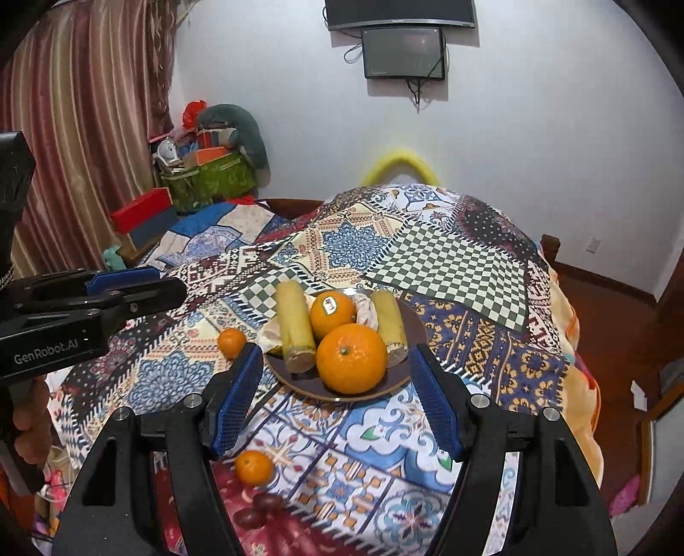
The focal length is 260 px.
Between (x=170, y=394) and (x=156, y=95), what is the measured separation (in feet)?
7.072

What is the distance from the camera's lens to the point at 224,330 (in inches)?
11.74

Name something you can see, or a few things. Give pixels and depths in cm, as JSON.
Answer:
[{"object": "stickered orange", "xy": [333, 316], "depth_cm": 27.5}, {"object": "patchwork cloth", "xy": [449, 264], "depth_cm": 43.4}]

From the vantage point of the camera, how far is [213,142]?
1.388 metres

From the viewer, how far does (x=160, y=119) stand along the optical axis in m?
1.403

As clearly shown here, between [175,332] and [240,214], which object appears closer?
[175,332]

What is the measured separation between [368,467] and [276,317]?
0.647ft

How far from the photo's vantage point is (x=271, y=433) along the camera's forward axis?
222mm

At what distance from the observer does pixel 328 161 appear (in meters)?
1.457

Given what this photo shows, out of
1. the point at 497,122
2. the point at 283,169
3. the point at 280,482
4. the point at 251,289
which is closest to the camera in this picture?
the point at 280,482

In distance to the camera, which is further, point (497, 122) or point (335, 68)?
point (335, 68)

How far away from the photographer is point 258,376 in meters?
0.105

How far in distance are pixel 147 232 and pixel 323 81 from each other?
46.49 inches

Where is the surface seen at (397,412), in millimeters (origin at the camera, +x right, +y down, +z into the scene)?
(61, 123, 227)

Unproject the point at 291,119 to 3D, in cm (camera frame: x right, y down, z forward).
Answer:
(-25.5, -98.7, 135.9)

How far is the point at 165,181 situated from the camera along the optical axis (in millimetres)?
1470

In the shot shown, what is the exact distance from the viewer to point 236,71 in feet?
4.038

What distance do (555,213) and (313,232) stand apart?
1.400 metres
